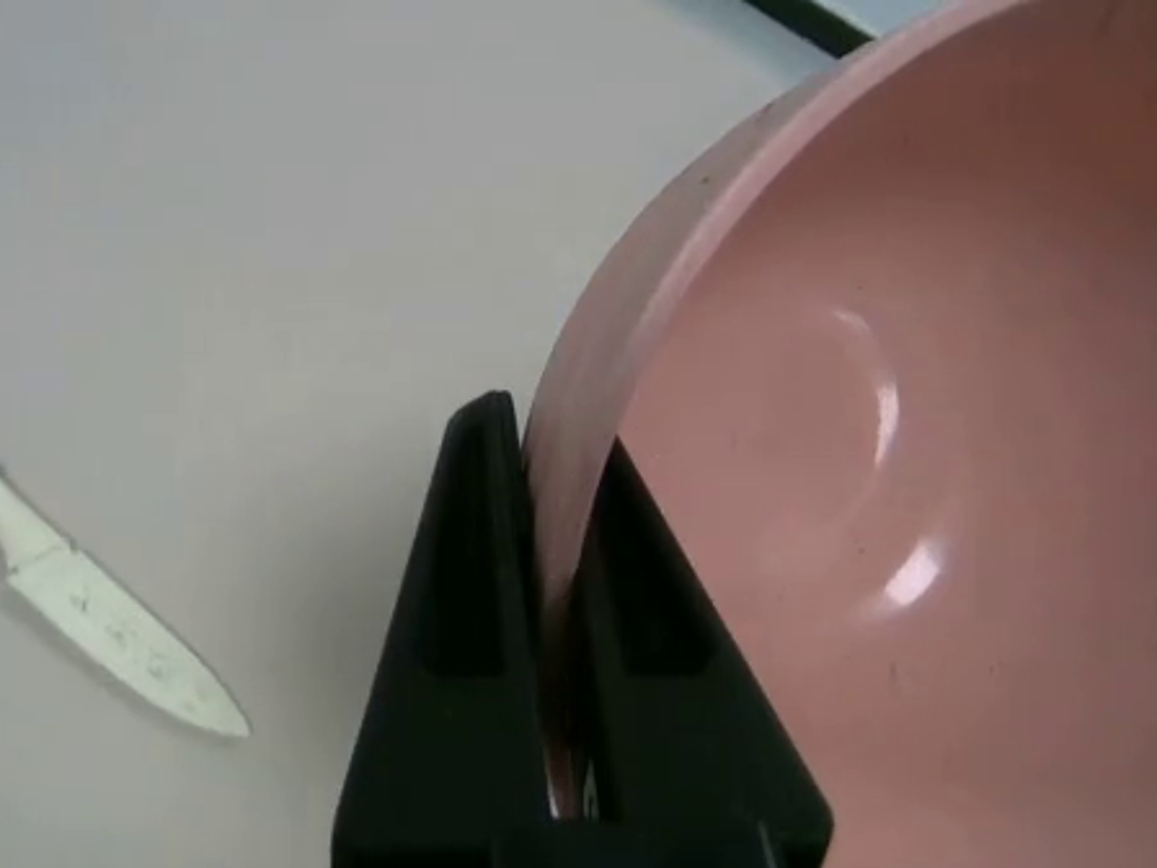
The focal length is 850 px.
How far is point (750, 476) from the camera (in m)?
0.146
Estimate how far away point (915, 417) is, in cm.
15.2
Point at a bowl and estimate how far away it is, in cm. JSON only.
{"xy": [938, 492], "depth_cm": 15.6}
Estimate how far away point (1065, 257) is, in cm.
13.6
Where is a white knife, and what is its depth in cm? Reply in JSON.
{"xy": [60, 574], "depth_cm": 33.5}
